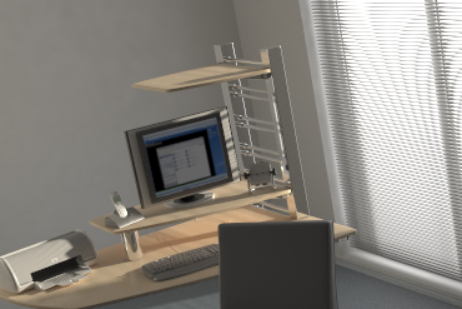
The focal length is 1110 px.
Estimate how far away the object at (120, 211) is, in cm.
520.0
